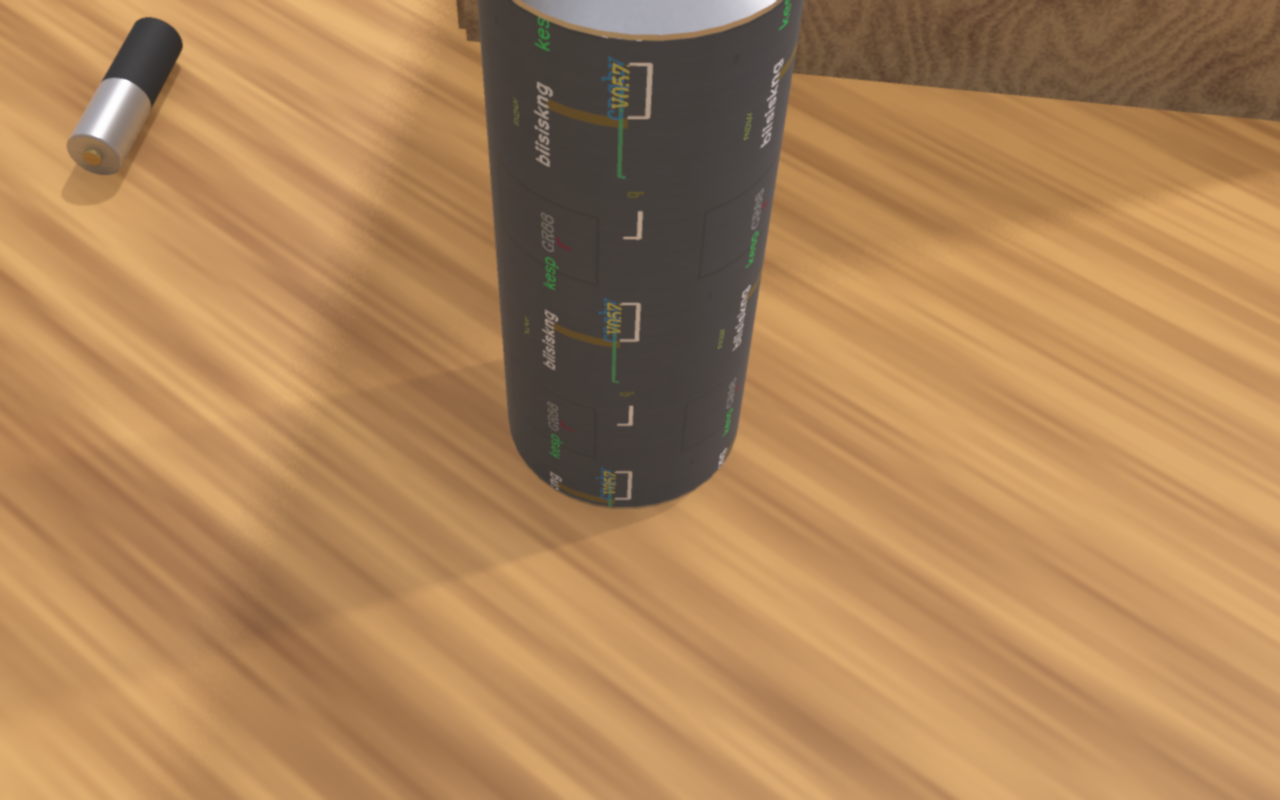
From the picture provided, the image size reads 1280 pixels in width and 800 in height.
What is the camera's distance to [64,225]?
34.6 cm

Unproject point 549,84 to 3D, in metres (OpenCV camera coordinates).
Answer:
(-0.014, -0.048, 0.207)

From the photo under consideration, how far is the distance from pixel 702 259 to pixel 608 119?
0.123 ft

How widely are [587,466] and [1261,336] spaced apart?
178 mm

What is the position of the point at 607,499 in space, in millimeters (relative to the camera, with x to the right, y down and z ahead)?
(-7, 22, 291)

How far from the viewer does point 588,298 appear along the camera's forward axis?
0.241m

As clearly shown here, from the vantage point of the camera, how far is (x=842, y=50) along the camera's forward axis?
385 millimetres

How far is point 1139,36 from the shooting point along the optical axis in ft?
1.215

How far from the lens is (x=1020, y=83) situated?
387 mm

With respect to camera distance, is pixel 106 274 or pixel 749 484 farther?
pixel 106 274

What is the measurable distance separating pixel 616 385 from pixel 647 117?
6.7cm

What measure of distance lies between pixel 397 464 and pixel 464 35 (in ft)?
0.508

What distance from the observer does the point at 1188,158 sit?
376 millimetres

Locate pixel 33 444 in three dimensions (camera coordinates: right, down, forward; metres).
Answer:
(-0.137, 0.010, 0.304)

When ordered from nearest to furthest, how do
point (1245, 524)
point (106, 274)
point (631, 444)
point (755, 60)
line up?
point (755, 60), point (631, 444), point (1245, 524), point (106, 274)

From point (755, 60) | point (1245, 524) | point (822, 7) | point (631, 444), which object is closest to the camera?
point (755, 60)

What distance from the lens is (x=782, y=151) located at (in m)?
0.373

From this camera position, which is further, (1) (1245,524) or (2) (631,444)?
(1) (1245,524)

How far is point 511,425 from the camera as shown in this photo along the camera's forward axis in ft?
0.985

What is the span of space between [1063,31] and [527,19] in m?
0.223

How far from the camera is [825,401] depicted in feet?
1.048

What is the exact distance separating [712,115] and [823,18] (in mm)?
184

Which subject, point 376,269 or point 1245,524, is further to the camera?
point 376,269
